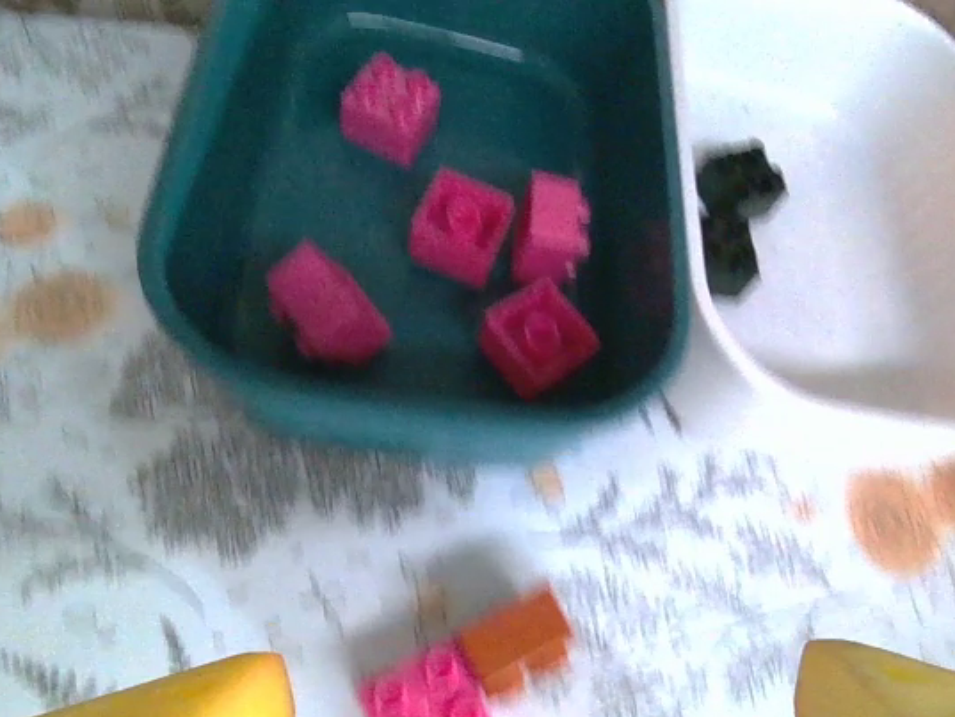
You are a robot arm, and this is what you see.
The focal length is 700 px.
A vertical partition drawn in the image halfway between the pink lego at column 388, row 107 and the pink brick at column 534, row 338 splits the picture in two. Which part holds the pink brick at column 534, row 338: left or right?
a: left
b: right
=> b
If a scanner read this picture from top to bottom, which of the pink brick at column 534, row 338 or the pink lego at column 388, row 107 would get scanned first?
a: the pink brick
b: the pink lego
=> b
